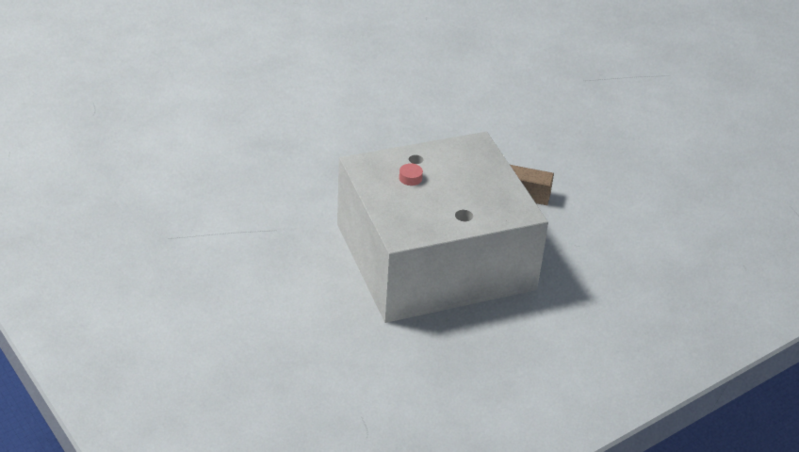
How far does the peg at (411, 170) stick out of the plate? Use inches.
0.3in
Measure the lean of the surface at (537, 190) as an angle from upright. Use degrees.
0°
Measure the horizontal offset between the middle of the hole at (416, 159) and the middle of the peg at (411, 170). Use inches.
0.9in
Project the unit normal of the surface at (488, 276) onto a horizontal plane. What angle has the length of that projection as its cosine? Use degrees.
0°
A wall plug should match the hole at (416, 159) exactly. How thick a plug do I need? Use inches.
0.4in
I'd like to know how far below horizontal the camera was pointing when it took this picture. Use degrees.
40°
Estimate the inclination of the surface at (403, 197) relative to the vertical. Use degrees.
90°
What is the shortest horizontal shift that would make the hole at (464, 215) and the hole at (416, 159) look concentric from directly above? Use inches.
2.6in
